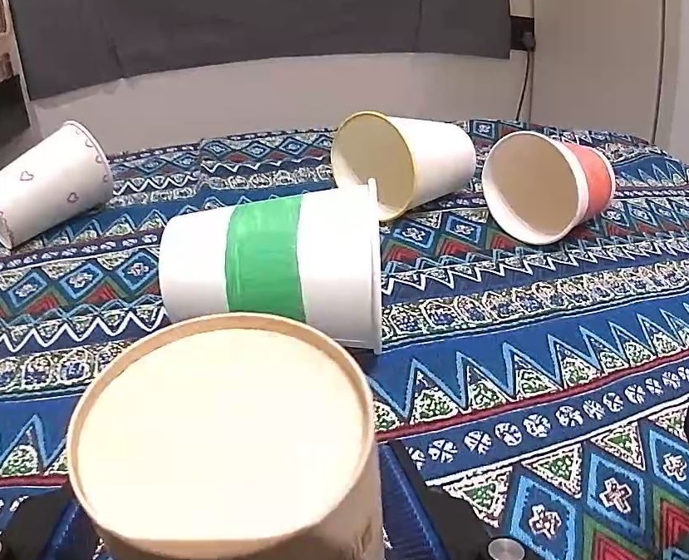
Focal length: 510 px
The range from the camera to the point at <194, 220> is 21.1 cm.
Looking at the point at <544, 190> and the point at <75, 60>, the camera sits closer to the point at <544, 190>.
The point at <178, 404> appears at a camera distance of 8.5 cm.
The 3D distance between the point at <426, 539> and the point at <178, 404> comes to 5.1 cm.
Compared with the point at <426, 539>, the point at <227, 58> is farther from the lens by 96.6 cm.
